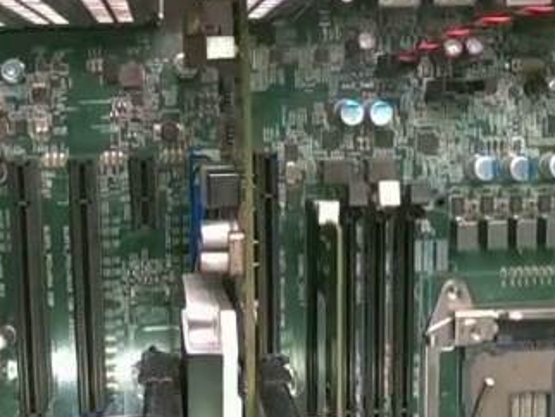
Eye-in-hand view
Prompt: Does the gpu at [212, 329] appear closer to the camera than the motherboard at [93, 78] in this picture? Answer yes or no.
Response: Yes.

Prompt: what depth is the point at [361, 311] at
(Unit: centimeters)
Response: It's about 24.8 centimeters away.

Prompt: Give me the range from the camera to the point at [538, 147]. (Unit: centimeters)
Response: Close to 25.0 centimeters.

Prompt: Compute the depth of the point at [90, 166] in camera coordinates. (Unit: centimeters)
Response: Maybe 22.0 centimeters.

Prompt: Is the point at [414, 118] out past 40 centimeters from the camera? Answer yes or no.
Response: No.

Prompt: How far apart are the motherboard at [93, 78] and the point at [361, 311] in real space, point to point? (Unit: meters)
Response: They're about 0.123 meters apart.

